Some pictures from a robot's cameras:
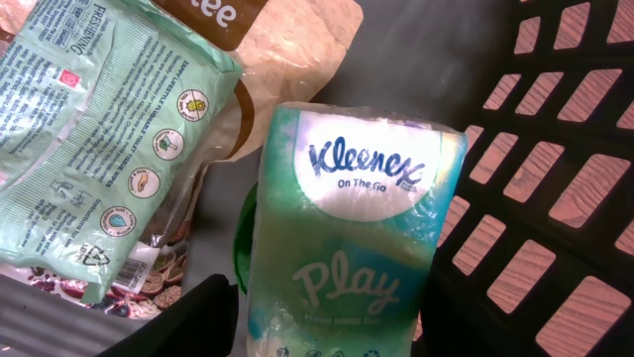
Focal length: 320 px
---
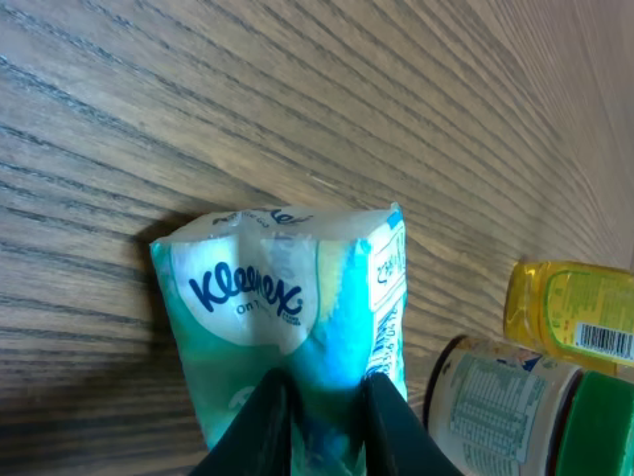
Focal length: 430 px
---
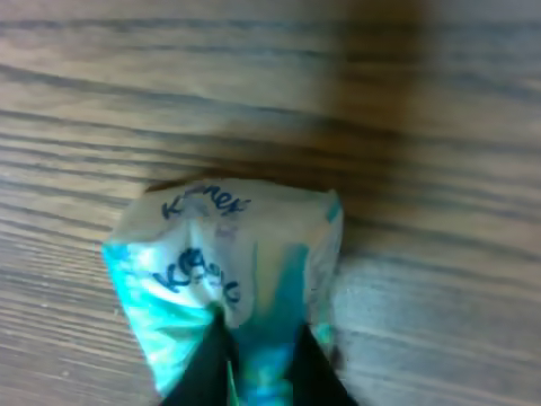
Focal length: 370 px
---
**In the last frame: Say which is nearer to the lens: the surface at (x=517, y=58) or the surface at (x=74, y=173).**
surface at (x=517, y=58)

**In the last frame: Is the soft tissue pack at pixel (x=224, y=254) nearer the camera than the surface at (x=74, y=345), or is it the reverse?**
soft tissue pack at pixel (x=224, y=254)

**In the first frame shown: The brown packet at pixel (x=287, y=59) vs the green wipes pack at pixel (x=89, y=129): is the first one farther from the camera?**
Yes

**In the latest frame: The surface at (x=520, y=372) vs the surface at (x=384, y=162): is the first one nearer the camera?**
No

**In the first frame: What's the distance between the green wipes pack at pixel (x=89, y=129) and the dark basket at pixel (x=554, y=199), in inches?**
7.1

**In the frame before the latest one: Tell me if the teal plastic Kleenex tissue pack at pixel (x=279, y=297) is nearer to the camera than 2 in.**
No

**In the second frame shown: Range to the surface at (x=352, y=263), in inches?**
3.0

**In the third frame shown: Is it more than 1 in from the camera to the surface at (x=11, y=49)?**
Yes

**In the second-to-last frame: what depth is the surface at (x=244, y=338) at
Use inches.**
3.7

